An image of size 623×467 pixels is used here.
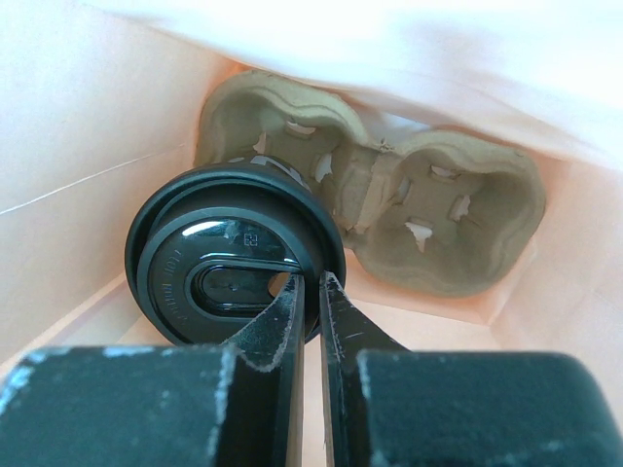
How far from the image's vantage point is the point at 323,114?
20.3cm

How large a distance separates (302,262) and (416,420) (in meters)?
0.105

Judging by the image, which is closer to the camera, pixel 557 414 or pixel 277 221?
pixel 557 414

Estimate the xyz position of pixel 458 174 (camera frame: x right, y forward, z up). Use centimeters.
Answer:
(9.4, 25.2, 4.1)

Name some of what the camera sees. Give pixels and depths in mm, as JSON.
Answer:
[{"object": "takeout coffee", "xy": [219, 257], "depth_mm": 136}, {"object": "pulp carrier", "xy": [438, 215], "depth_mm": 265}]

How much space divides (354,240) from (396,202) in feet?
0.156

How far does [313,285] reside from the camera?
125mm

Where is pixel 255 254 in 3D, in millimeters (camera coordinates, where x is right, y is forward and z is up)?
(-22, 137, -7)

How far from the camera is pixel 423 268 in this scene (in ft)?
0.827

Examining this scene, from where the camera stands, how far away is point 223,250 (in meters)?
0.136

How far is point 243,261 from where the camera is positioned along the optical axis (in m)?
0.136

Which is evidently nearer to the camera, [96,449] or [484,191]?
[96,449]

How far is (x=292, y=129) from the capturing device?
0.795 ft

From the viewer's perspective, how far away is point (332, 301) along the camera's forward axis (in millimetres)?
108

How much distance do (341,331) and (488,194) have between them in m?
0.198

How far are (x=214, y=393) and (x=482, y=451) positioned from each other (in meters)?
0.022

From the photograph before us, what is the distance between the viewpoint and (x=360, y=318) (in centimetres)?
9.6

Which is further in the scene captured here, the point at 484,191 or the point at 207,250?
the point at 484,191
